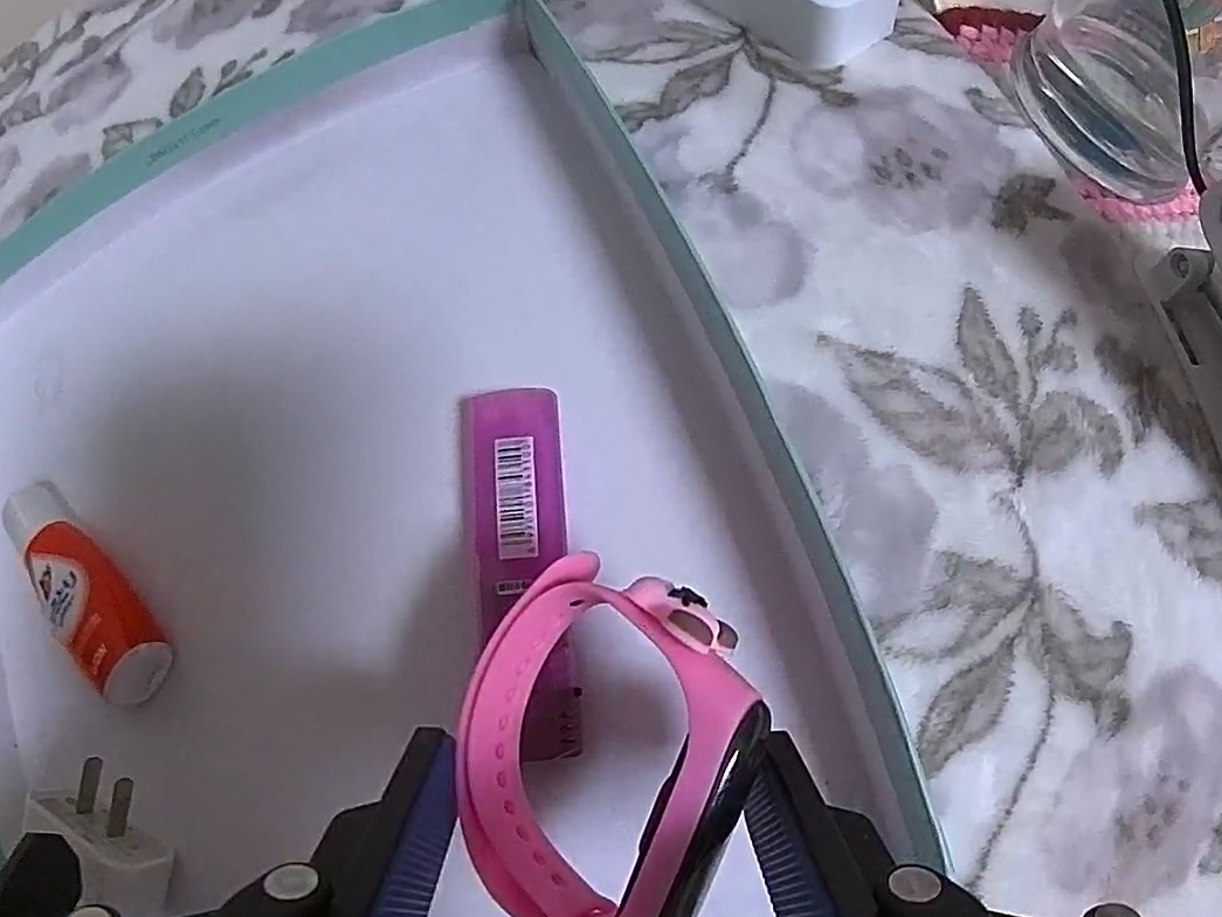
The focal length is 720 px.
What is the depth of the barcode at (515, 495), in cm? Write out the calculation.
Real size ≈ 2.6 cm
Endpoints: (512, 438), (519, 558)
Apparent size = √((519 − 512)² + (558 − 438)²) = 120 px
Distance from the camera = focal length × real size ÷ apparent size = 720 × 2.6 ÷ 120 = 15.6 cm
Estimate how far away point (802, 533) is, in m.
0.138
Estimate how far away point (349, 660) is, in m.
0.158
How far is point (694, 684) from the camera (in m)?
0.103
